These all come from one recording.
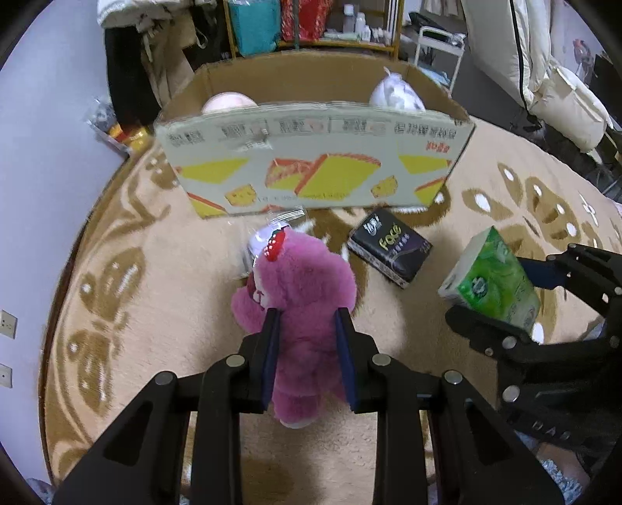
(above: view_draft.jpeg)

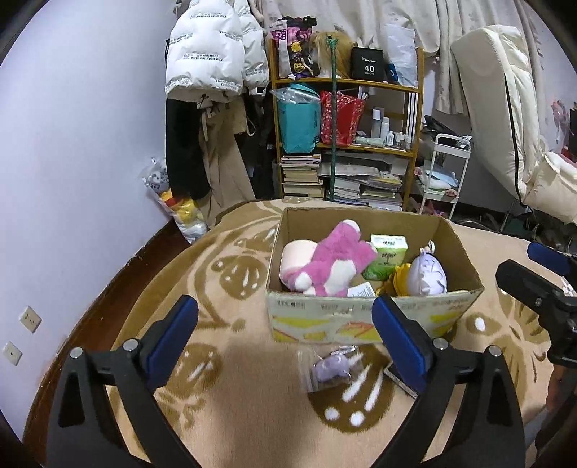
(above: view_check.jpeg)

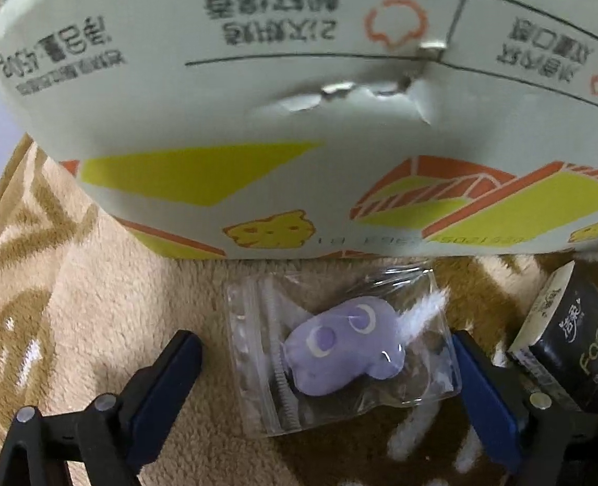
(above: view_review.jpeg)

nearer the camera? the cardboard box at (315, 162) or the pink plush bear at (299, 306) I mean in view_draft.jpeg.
The pink plush bear.

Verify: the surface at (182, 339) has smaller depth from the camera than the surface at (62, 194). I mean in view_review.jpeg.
Yes.

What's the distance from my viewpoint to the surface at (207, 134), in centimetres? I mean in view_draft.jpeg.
Around 13.6 centimeters.

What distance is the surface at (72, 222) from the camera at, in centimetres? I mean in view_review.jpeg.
Around 12.4 centimeters.

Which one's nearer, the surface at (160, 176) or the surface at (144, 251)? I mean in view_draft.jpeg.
The surface at (144, 251).

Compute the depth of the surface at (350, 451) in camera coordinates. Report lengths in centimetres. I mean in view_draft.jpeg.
Around 12.8 centimeters.

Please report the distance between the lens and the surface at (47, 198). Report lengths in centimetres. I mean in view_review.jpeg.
Around 13.0 centimeters.

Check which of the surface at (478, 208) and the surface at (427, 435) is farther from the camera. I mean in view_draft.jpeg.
The surface at (478, 208).

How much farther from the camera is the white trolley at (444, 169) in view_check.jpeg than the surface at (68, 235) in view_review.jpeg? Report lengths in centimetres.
76.5 centimeters.

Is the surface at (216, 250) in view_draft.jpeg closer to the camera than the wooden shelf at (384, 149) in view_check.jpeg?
Yes.

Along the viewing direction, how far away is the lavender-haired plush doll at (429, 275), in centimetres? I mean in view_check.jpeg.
Around 19.7 centimeters.

